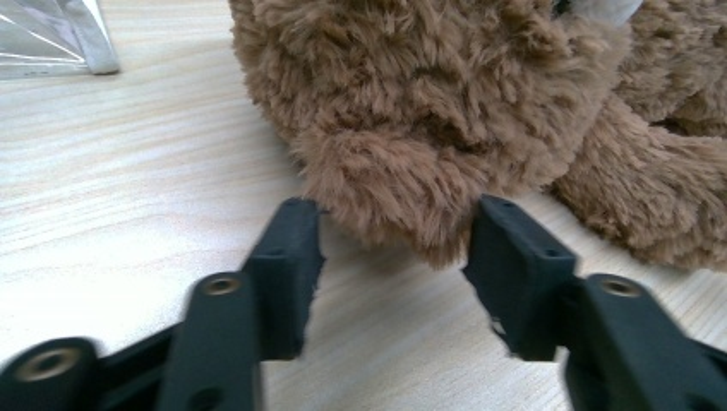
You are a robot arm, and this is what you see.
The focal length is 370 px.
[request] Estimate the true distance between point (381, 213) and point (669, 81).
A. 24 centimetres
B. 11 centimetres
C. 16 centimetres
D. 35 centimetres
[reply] C. 16 centimetres
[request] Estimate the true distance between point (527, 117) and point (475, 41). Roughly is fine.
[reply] 2 centimetres
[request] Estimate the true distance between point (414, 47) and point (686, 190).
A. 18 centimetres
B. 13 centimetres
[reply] B. 13 centimetres
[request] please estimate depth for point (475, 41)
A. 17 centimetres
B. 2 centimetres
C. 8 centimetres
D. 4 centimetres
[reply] C. 8 centimetres
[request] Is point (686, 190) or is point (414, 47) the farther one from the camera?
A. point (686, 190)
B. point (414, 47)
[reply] A. point (686, 190)
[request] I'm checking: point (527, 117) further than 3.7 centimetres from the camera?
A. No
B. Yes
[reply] B. Yes
